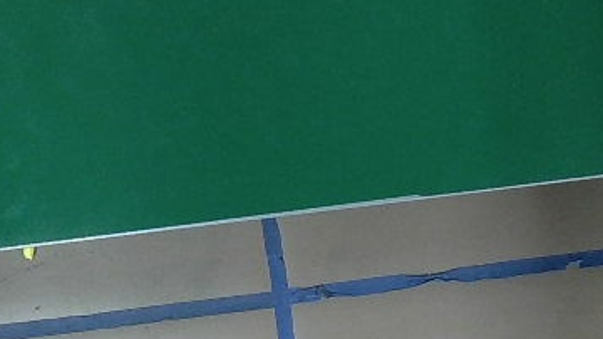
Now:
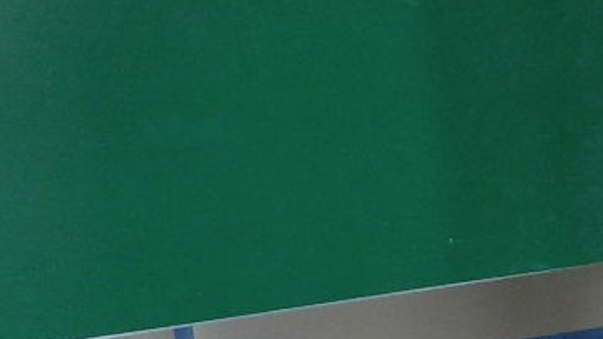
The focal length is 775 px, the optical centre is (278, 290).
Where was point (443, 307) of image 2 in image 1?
[496, 223]
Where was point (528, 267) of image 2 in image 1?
[577, 172]
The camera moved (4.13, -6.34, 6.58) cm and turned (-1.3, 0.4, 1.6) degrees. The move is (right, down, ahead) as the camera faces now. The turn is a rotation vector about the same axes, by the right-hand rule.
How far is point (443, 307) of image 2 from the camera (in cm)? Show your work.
Match in image 1: (496, 223)
Lens distortion: small
Without the rotation = (496, 223) rotated by (1.3, -0.4, -1.6) degrees = (488, 199)
Disparity in y = 199 − 307 = -108 px
Pixels from centre = 199 − 290 = -91 px
Depth = (focal length × move down − pixels from centre × move ahead) ÷ disparity = (775 × (-6.34) − (-91) × 6.58) ÷ (-108) = (-4913.5 − (-598.78)) ÷ (-108) = -4314.72 ÷ (-108) = 40.0 cm
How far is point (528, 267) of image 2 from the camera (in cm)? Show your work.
Match in image 1: (577, 172)
Lens distortion: small
Without the rotation = (577, 172) rotated by (1.3, -0.4, -1.6) degrees = (568, 146)
Disparity in y = 146 − 267 = -121 px
Pixels from centre = 146 − 290 = -144 px
Depth = (focal length × move down − pixels from centre × move ahead) ÷ disparity = (775 × (-6.34) − (-144) × 6.58) ÷ (-121) = (-4913.5 − (-947.52)) ÷ (-121) = -3965.98 ÷ (-121) = 32.8 cm
